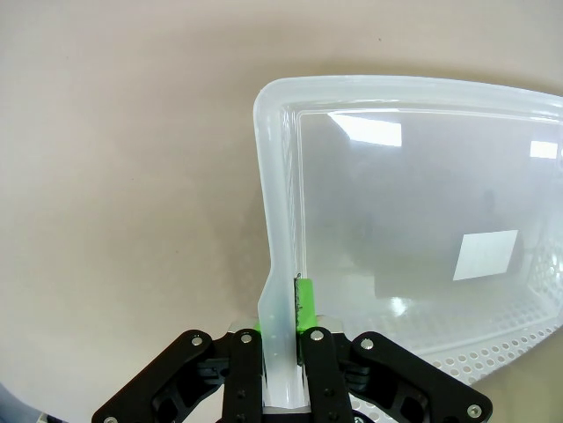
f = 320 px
**Question:** is point (x=394, y=122) more distant from the lens than point (x=50, y=284)
a: No
b: Yes
**Answer:** a

**Question:** is point (x=438, y=287) more distant from the lens than point (x=293, y=168)
a: No
b: Yes
**Answer:** b

**Question:** is point (x=56, y=36) more distant from the lens than point (x=20, y=218)
a: No
b: Yes
**Answer:** a

**Question:** How long would a straight line from point (x=56, y=36) to point (x=438, y=287) be?
a: 122 mm
b: 193 mm
c: 304 mm
d: 77 mm
**Answer:** c

**Question:** Now find how far point (x=20, y=218) is from point (x=50, y=284).
a: 60 mm
b: 28 mm
c: 130 mm
**Answer:** a

**Question:** Distance of point (x=157, y=248) from camera < 400 mm?
a: Yes
b: No
**Answer:** a

